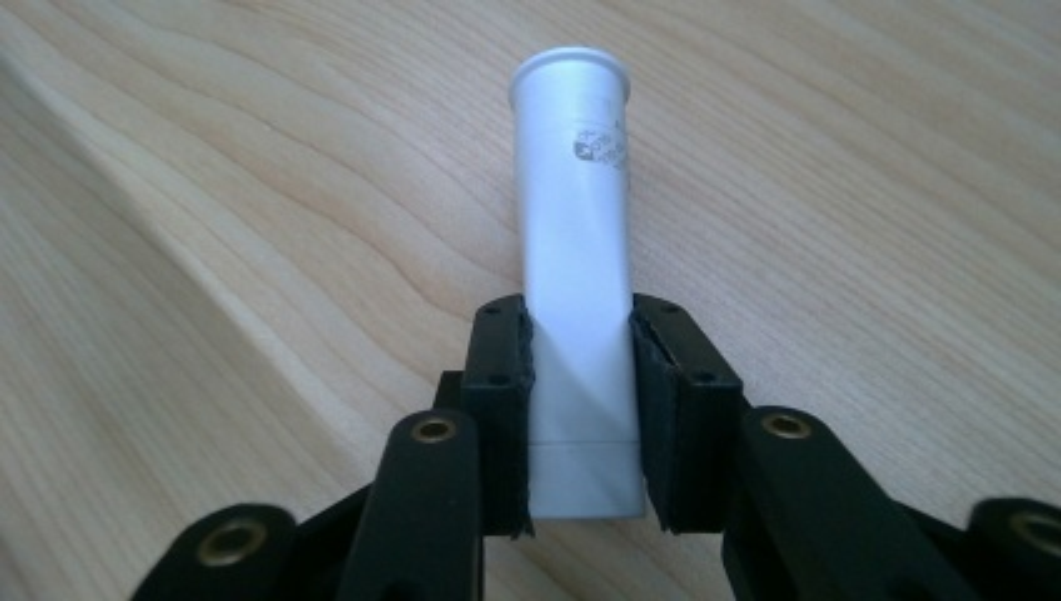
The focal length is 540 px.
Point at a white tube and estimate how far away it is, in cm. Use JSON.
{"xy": [569, 93], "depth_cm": 8.8}
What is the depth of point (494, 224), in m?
0.14
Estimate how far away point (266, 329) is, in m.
0.13
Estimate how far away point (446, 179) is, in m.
0.14
